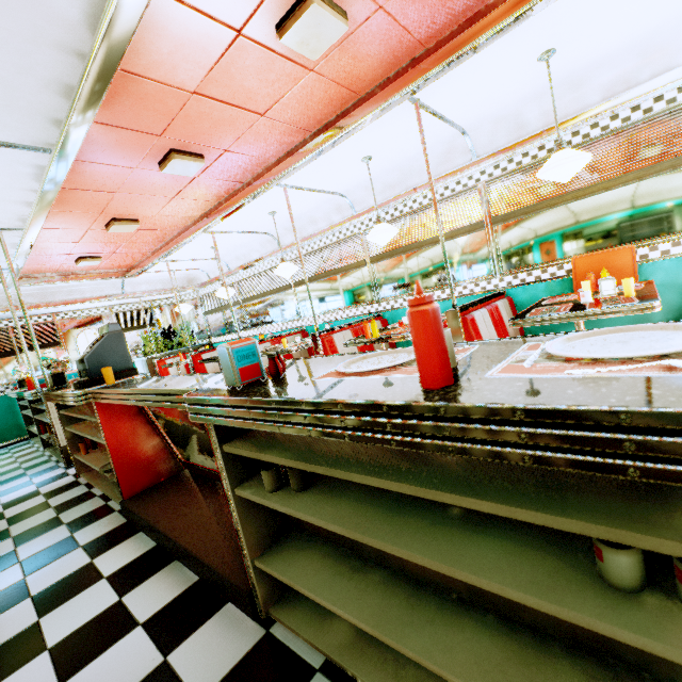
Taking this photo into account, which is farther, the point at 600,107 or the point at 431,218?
the point at 431,218

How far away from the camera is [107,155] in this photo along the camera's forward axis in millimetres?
3191

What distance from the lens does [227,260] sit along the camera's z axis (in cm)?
816

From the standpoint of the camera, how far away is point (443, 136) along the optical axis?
166 inches

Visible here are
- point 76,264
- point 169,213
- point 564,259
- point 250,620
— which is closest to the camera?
point 250,620

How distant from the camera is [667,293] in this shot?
3.56 meters

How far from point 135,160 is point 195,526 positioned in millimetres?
3406

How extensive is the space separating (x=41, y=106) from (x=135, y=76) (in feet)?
2.13

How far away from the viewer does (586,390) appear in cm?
57

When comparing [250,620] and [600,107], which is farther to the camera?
[600,107]

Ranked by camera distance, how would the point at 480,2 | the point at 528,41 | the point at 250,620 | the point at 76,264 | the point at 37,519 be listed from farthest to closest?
the point at 76,264 → the point at 37,519 → the point at 528,41 → the point at 480,2 → the point at 250,620

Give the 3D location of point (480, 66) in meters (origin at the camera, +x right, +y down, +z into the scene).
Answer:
(1.20, -2.37, 2.95)

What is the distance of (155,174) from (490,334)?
4063 mm

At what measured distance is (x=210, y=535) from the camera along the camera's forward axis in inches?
84.7

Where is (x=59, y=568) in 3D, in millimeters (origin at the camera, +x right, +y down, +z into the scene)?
(-2010, 1622, 2432)

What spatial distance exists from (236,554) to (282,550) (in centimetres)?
46

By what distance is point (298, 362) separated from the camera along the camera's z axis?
1665 mm

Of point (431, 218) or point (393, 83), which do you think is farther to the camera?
point (431, 218)

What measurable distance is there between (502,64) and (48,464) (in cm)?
766

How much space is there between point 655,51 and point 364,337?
12.7ft

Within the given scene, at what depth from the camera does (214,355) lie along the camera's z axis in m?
7.71

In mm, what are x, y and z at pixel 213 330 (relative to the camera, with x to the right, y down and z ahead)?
(-3656, -291, 9789)

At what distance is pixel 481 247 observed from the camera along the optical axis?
4.67 meters
